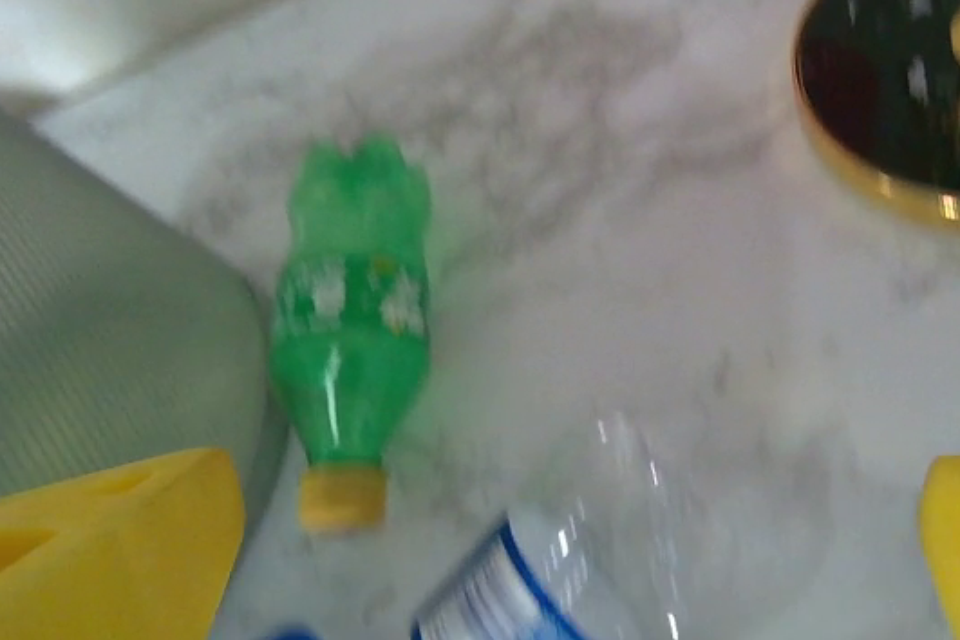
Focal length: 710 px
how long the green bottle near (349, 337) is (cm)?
14.9 cm.
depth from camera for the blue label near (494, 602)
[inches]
7.5 in.
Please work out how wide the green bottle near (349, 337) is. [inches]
2.2 in.
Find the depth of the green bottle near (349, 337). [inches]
10.1 in.
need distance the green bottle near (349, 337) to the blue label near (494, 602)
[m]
0.108 m.
